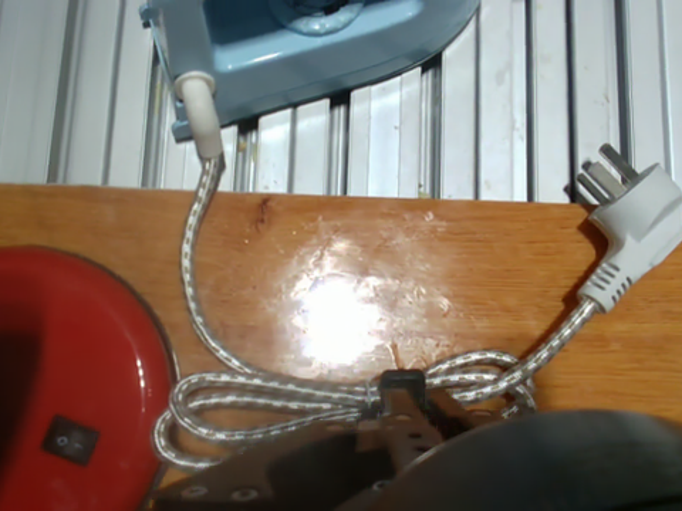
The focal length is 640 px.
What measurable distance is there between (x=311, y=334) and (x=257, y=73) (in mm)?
120

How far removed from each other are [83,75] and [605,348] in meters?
0.284

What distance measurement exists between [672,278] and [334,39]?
0.628ft

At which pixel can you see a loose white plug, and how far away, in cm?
(627, 213), 28.2 cm

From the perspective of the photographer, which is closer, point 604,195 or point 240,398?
point 240,398

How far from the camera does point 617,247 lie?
0.287 metres

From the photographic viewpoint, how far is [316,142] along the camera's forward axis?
0.317 meters

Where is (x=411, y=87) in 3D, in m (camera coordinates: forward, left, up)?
(0.324, -0.035, 0.084)

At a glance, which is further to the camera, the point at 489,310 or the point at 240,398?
the point at 489,310

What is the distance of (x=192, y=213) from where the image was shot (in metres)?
0.293

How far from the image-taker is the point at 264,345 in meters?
0.294

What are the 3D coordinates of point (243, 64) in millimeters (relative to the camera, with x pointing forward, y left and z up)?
(276, 42, 82)

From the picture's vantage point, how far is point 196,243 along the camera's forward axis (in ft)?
0.988

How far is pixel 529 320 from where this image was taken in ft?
0.990

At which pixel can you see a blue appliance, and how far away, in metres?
(300, 40), 0.279 metres

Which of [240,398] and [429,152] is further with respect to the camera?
[429,152]

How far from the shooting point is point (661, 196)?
0.280m

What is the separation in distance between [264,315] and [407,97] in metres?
0.130

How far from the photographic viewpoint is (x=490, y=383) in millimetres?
273
